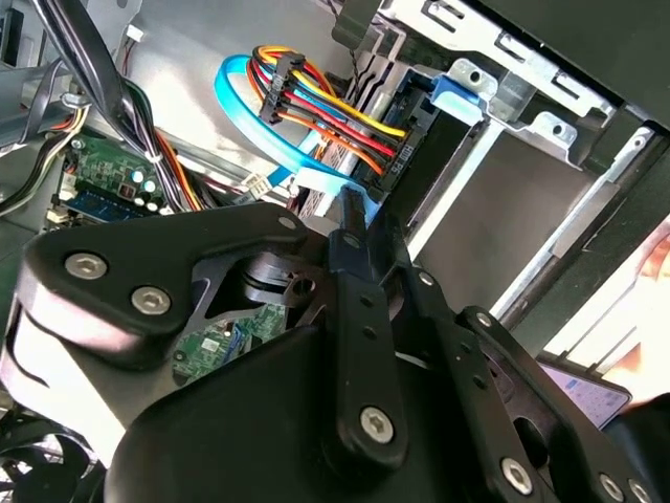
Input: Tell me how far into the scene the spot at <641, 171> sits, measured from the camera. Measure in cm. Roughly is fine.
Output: 14
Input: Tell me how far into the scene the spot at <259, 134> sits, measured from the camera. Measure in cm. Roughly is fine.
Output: 15
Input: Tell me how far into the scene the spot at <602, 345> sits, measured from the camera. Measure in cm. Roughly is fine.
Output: 40
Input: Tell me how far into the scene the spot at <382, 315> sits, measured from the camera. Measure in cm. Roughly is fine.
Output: 9
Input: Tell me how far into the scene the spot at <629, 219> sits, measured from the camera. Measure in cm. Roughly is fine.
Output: 14
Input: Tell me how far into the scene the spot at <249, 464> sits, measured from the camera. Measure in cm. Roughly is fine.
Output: 6
